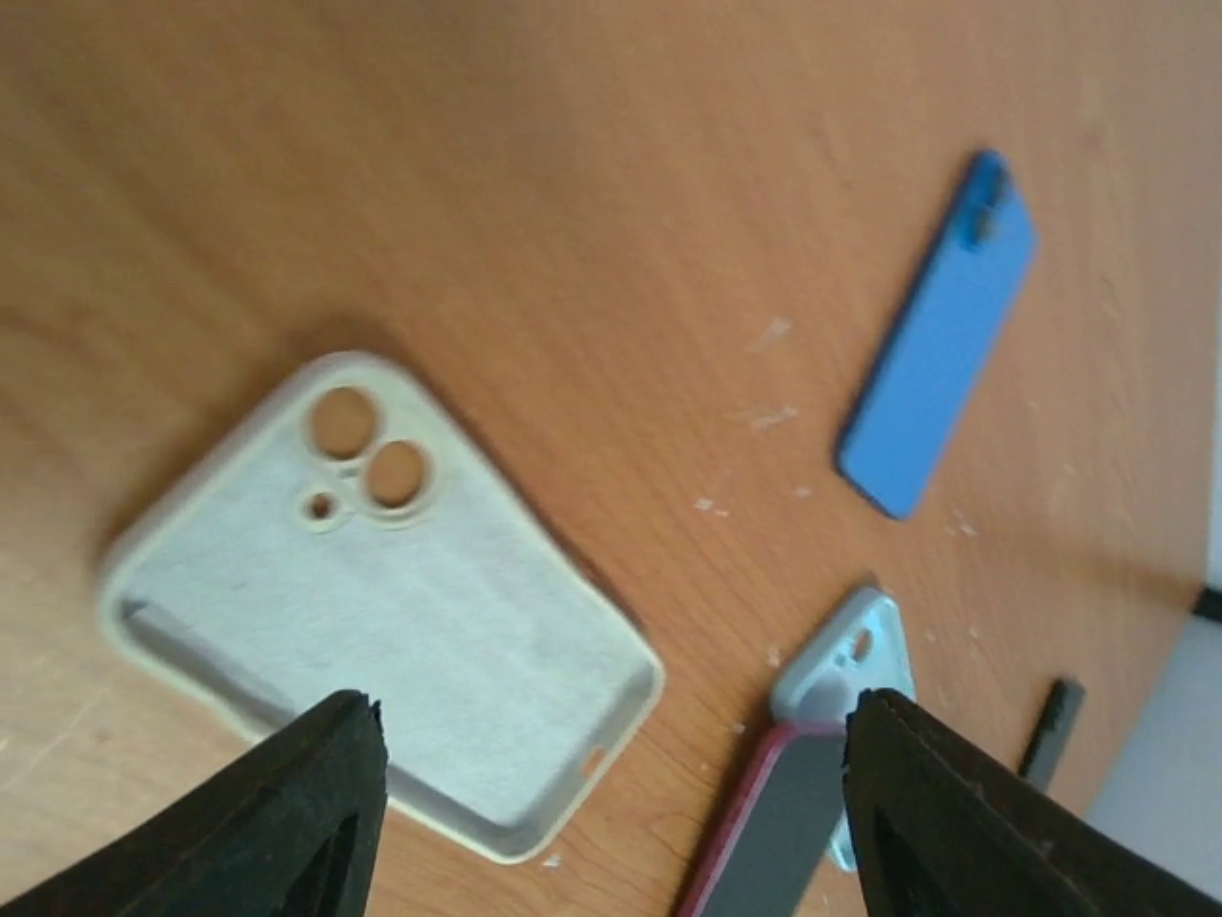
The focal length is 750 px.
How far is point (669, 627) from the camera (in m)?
0.253
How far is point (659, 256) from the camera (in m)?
0.208
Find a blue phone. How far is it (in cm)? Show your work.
Position in the image: (961, 297)
Opposite edges: (866, 498), (1014, 185)
Span in the image = √((1014 - 866)² + (498 - 185)²) = 346 px
Real span ≈ 14.6 cm
Distance = focal length · real span / span in the image = 750 · 14.6 / 346 = 31.6 cm
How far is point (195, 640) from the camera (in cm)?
15.5
